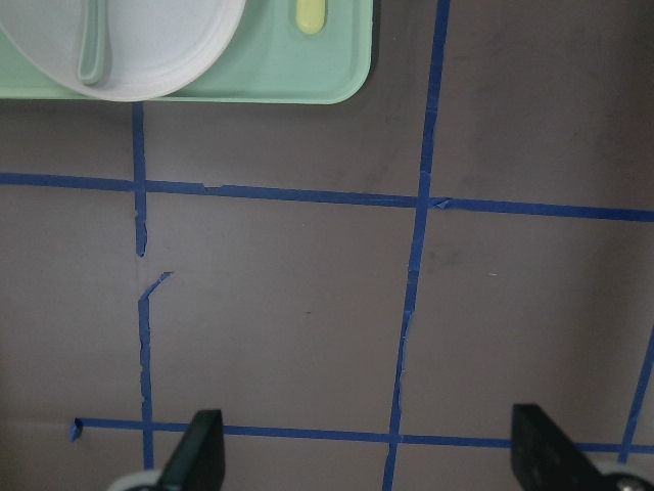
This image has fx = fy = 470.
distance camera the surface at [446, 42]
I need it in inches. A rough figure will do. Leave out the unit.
15
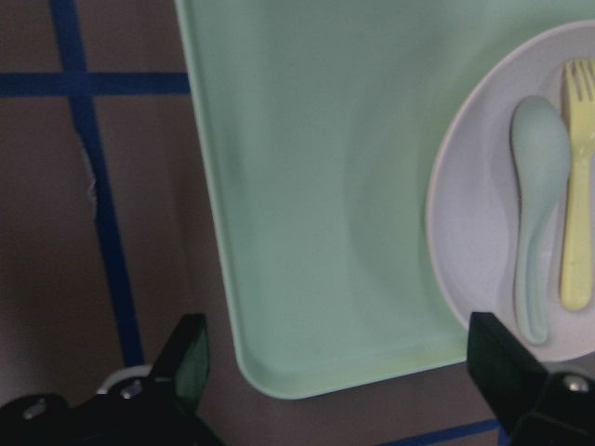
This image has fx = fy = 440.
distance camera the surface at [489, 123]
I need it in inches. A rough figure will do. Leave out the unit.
9
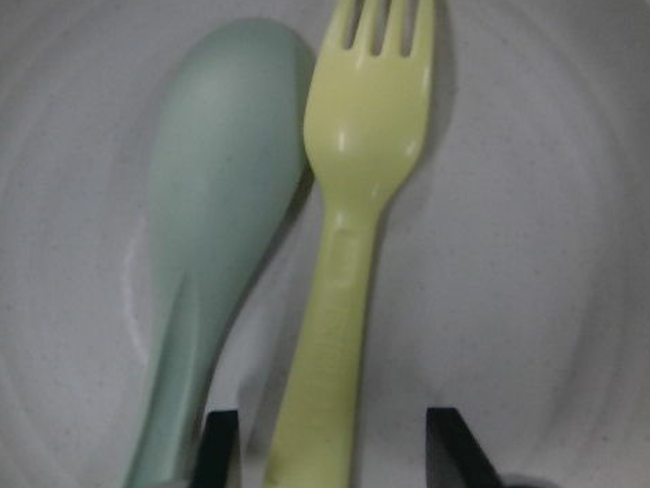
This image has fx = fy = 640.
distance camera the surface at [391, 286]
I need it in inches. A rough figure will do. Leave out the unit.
6
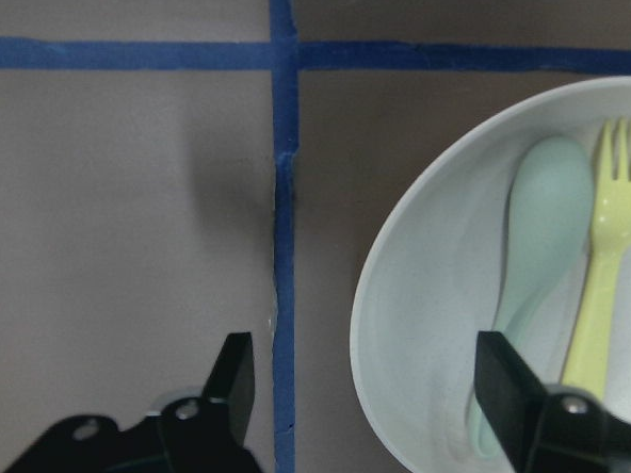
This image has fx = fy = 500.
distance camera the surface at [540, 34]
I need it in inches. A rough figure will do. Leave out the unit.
7
